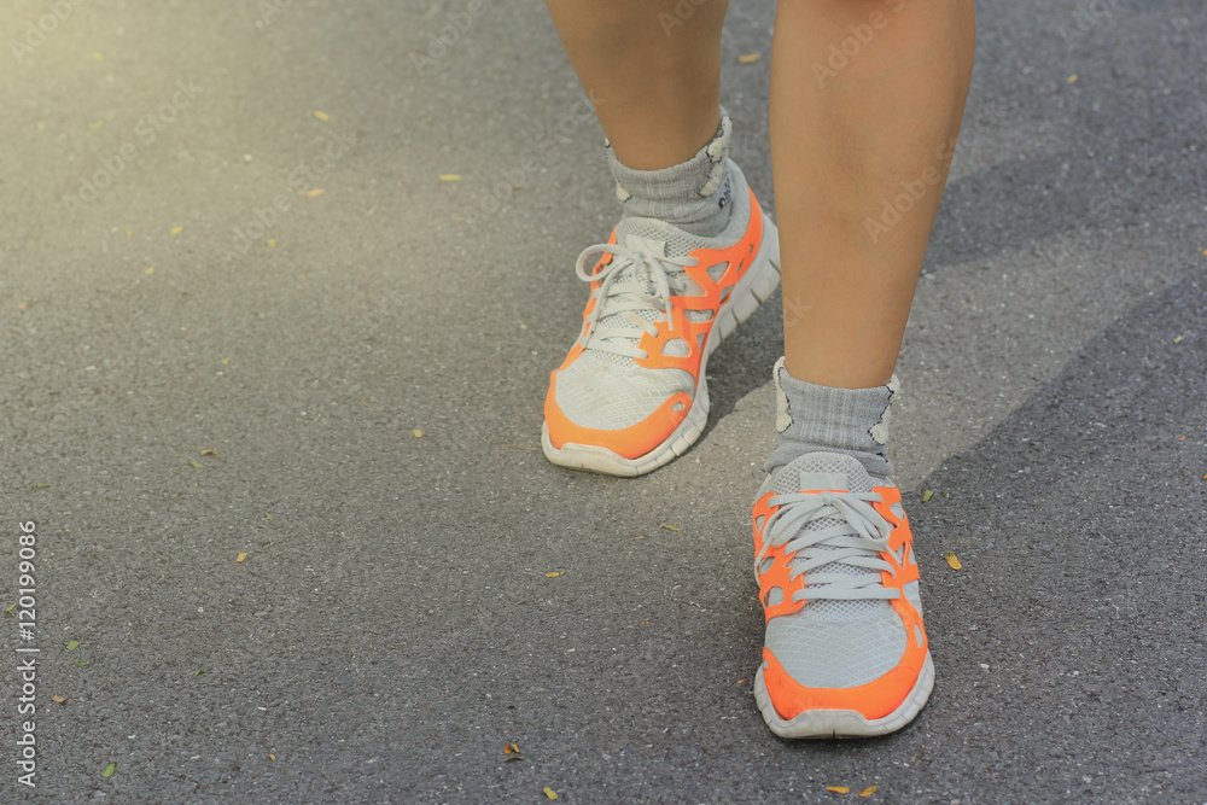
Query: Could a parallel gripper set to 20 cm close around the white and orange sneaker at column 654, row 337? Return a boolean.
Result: True
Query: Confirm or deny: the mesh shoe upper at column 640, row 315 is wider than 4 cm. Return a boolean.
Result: True
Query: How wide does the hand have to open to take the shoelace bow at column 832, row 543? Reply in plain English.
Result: Around 8.6 cm across.
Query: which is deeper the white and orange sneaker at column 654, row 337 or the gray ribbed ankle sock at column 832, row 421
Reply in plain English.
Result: Probably the white and orange sneaker.
